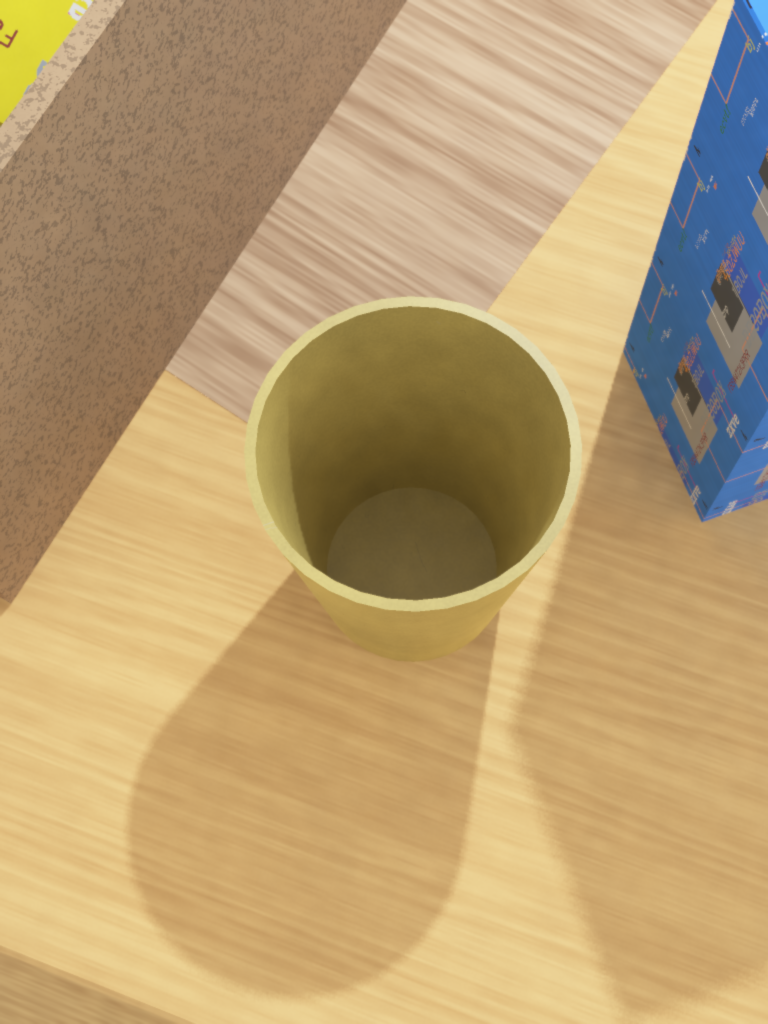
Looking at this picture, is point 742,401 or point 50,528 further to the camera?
point 50,528

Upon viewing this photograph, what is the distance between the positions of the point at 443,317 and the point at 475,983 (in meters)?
0.208

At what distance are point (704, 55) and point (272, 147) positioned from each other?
0.176 metres

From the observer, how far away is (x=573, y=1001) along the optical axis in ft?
1.524

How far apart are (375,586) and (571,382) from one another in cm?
10.4

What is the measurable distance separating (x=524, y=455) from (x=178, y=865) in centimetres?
17.2

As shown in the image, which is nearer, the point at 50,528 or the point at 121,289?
the point at 121,289

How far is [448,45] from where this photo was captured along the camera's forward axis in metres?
0.579

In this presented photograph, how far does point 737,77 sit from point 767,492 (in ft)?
0.590

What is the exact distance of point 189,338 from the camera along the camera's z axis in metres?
0.540

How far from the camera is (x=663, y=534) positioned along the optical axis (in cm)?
51.4

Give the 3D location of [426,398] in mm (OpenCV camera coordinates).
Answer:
(13, -35, 461)

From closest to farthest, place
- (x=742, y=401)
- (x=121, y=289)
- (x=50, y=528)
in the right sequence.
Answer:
(x=742, y=401) → (x=121, y=289) → (x=50, y=528)

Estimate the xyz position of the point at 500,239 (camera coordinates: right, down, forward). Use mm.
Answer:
(43, -101, 551)

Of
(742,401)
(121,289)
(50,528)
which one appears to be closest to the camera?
(742,401)

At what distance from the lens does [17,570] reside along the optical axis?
0.499 meters

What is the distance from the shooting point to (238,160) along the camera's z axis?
505 mm

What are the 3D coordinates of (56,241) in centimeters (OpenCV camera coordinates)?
(-9.0, -7.5, 41.2)

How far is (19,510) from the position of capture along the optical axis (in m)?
0.477

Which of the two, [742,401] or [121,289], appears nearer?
[742,401]

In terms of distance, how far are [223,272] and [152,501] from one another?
0.294 ft

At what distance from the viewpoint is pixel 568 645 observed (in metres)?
0.501

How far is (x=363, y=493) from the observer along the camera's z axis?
1.671 ft
